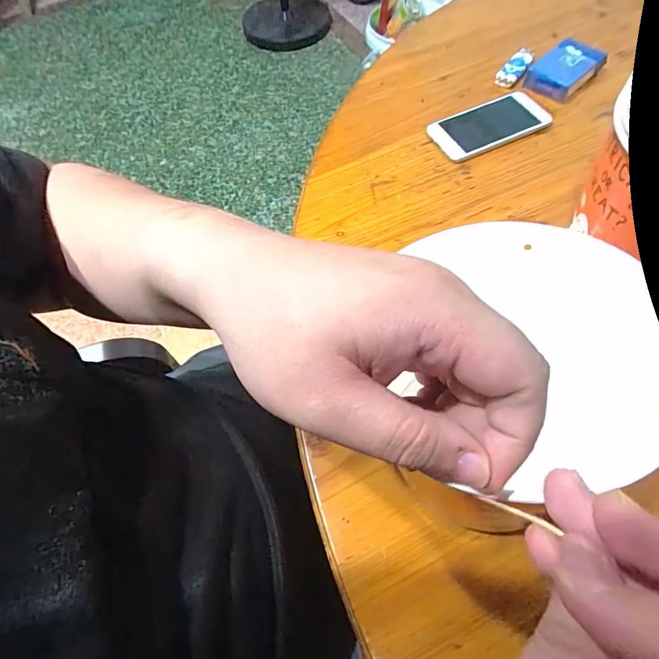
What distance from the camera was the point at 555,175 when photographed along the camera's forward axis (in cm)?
44.5

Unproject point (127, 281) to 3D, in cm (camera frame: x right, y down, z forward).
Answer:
(-10.8, -2.6, 22.3)

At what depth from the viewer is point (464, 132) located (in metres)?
0.47

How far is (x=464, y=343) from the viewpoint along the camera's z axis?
131mm

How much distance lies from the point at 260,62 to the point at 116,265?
2007 mm

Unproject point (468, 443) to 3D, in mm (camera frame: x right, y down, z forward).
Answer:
(49, 40, 147)

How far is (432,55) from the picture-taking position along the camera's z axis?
0.55m

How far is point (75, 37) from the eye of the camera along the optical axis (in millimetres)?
2083

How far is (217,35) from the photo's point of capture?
1.89 m

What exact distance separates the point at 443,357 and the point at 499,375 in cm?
1.8

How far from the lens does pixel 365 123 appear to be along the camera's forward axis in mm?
486

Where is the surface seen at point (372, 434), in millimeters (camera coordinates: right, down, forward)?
(14, 36, 140)

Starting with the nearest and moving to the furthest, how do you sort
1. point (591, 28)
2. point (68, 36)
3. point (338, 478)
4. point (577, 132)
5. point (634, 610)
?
point (634, 610) < point (338, 478) < point (577, 132) < point (591, 28) < point (68, 36)

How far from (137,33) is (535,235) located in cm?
252.3

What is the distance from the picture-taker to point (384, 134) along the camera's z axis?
1.583ft

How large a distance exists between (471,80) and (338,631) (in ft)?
2.07

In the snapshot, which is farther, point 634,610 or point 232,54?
point 232,54

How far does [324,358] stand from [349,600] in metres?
0.23

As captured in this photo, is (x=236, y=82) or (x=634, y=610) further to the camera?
(x=236, y=82)

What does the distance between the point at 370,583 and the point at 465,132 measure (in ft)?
1.48

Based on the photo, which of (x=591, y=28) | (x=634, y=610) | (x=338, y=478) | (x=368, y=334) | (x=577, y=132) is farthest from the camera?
(x=591, y=28)

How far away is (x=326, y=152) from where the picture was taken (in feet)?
1.57

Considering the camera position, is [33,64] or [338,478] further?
[33,64]
